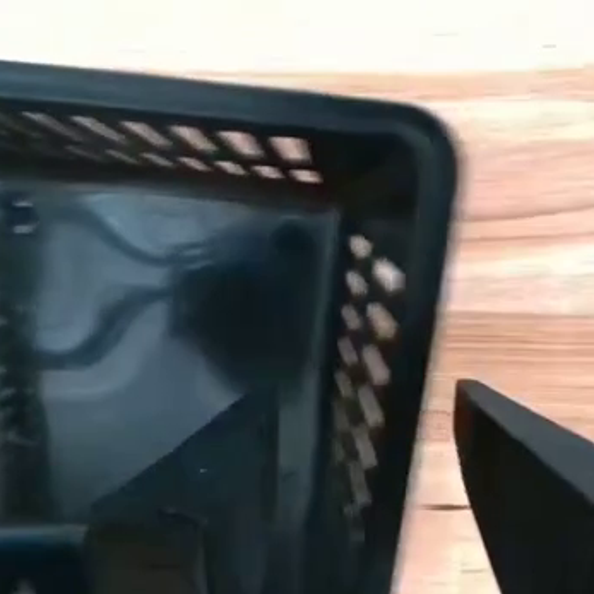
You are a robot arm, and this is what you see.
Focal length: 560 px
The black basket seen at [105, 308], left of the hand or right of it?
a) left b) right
a
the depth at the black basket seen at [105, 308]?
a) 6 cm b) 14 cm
b
